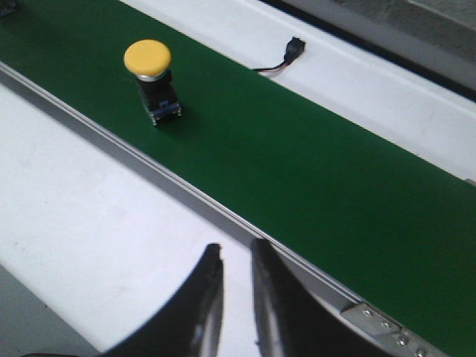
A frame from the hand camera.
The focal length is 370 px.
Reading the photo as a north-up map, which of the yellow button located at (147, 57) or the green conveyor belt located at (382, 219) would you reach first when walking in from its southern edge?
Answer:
the green conveyor belt
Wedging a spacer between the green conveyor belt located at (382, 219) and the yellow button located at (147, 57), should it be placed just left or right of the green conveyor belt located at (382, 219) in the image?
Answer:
left
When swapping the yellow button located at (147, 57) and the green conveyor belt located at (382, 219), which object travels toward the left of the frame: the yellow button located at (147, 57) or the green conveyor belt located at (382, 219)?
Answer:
the green conveyor belt
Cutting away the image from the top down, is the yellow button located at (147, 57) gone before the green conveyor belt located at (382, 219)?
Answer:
yes
